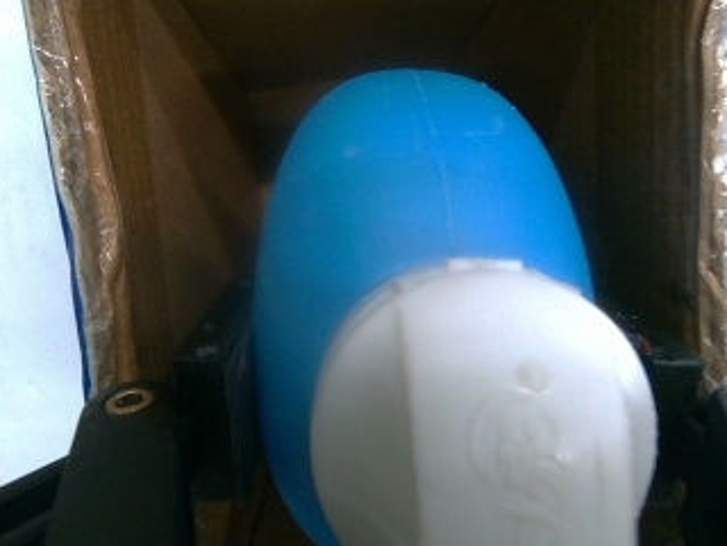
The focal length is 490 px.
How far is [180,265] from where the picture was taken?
87 mm

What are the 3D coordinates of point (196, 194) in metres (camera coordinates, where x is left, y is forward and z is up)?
(0.039, 0.114, 0.018)

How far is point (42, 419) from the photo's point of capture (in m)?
0.247

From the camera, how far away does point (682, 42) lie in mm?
76

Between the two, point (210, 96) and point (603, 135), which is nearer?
point (603, 135)

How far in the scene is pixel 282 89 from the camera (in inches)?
8.59

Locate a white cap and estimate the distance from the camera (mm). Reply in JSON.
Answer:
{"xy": [485, 410], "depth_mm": 53}

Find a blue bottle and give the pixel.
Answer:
(416, 194)

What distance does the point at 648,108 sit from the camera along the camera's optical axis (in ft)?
0.277

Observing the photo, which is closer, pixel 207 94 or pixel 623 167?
pixel 623 167

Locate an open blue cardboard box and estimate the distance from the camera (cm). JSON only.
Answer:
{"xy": [144, 171], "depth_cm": 9.0}

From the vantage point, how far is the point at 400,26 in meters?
0.162

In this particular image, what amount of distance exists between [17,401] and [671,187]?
0.952 feet

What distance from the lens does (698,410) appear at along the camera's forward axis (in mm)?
69

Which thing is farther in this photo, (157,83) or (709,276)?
(157,83)

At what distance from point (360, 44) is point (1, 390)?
9.41 inches

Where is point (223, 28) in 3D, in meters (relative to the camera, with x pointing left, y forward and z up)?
(0.040, 0.142, 0.071)

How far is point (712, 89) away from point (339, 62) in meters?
0.146

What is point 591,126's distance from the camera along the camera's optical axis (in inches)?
3.83

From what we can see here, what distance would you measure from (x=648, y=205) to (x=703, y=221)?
0.042ft
